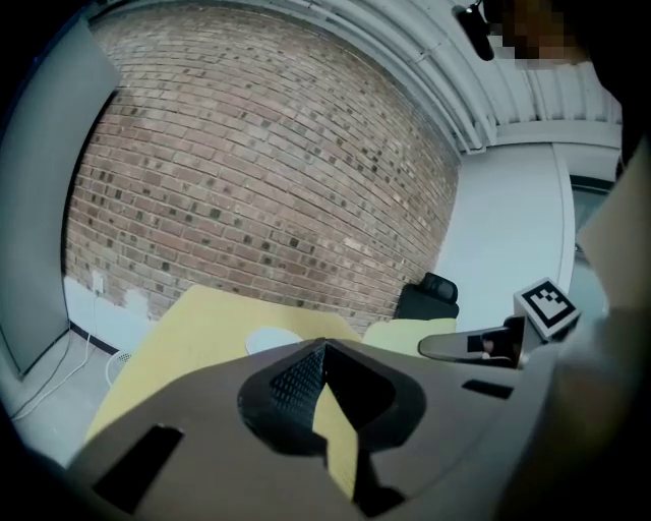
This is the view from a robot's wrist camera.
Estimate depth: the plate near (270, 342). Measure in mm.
I'd estimate 347 millimeters.
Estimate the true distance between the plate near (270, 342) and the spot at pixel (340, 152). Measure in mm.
roughly 933 millimeters
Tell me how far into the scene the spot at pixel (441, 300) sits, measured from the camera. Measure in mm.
I'd estimate 1057 millimeters.
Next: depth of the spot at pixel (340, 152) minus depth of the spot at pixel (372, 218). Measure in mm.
Around -174 millimeters, I think.
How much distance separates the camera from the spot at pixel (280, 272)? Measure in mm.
Looks like 764 millimeters.
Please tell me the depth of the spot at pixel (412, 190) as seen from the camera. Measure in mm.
1017 millimeters or so.
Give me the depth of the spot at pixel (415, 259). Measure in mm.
Roughly 1184 millimeters.
